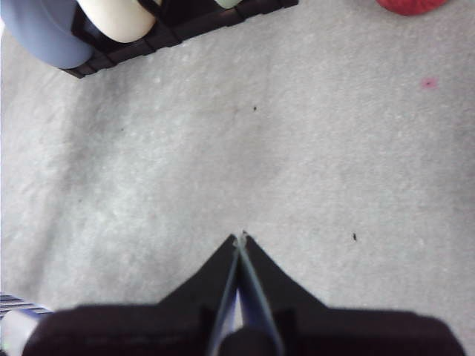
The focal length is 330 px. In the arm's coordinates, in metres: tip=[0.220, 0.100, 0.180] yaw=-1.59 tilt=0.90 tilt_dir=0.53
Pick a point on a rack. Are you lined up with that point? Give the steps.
Rack: at (185, 26)
Where the gripper would land, going straight down: (364, 282)
Offset right in the picture ~ -0.171 m
Offset up in the picture ~ 0.306 m
Picture right, in the arm's axes = (cos(yaw), sin(yaw)) = (cos(-1.59), sin(-1.59)) = (-0.019, -1.000)
Picture up, in the arm's axes = (-sin(yaw), cos(yaw)) = (1.000, -0.019)
Move = offset right * picture right + offset up * picture up = -0.171 * (-0.019, -1.000) + 0.306 * (1.000, -0.019) = (0.309, 0.165) m
Goal = tip + move = (0.220, 0.100) + (0.309, 0.165) = (0.529, 0.265) m
Distance to move = sqrt(0.309**2 + 0.165**2) = 0.350 m
Lined up (within 0.02 m)? 0.350 >= 0.02, so no
